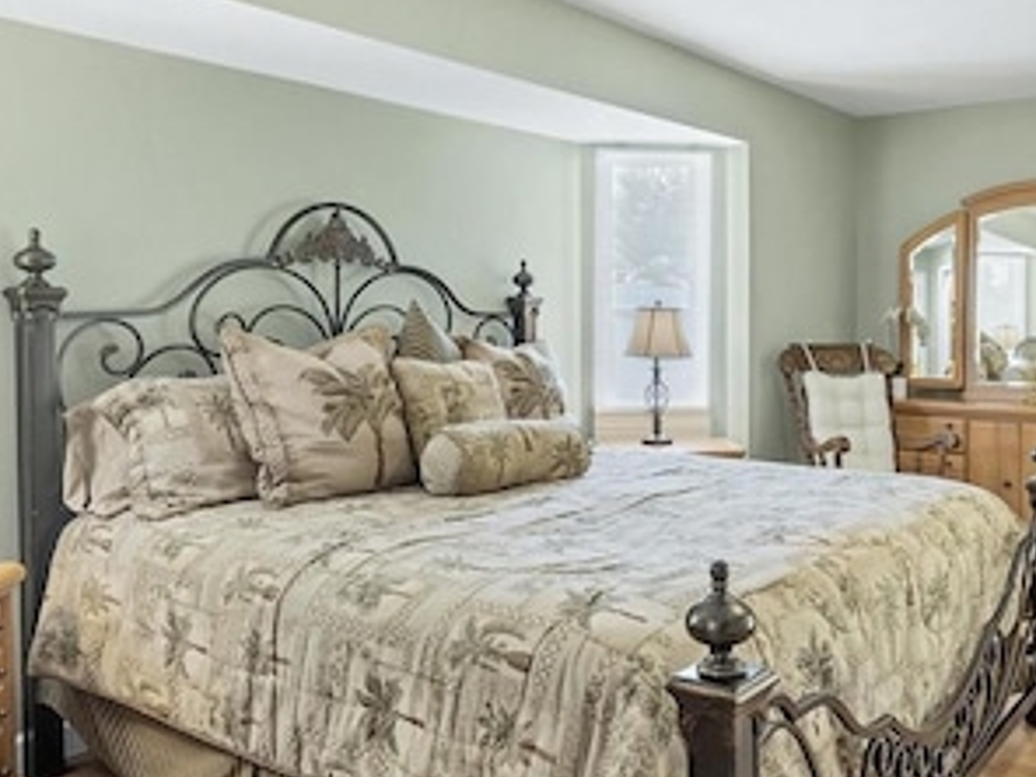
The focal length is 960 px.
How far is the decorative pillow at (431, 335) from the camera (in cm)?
346.9
